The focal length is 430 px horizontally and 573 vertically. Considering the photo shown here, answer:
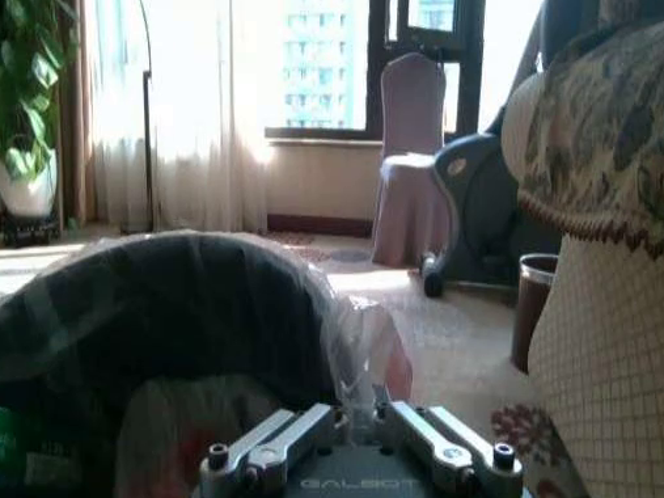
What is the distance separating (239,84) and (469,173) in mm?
1613

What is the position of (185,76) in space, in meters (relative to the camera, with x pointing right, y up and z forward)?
(-1.000, 0.878, 2.878)

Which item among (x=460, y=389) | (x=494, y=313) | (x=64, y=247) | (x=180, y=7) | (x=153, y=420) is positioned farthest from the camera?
(x=180, y=7)

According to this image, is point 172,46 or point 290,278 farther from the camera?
point 172,46

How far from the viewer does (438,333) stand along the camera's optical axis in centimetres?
155.9

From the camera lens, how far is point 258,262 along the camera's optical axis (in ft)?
0.805

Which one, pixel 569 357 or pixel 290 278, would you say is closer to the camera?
pixel 290 278

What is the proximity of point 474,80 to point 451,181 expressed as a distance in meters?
1.078

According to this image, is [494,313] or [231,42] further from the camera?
[231,42]

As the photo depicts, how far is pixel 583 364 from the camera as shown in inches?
33.35

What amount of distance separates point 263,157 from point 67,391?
275.7cm

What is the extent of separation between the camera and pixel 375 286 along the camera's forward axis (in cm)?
197.8

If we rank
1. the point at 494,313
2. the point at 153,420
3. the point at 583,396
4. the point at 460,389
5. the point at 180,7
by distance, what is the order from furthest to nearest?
1. the point at 180,7
2. the point at 494,313
3. the point at 460,389
4. the point at 583,396
5. the point at 153,420

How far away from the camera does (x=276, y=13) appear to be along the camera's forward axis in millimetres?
2939

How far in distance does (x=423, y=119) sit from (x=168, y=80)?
1732 millimetres

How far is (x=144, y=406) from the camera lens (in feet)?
0.741

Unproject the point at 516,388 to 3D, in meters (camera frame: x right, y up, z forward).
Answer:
(0.541, -0.308, 1.248)

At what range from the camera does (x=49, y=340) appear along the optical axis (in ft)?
0.687

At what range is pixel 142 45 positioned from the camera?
2919mm

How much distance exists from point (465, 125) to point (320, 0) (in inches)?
45.59

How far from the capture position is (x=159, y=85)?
291.7cm

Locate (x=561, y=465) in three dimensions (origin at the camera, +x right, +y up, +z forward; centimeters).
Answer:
(52.0, -37.0, 96.2)

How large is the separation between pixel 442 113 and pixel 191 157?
169.3 centimetres
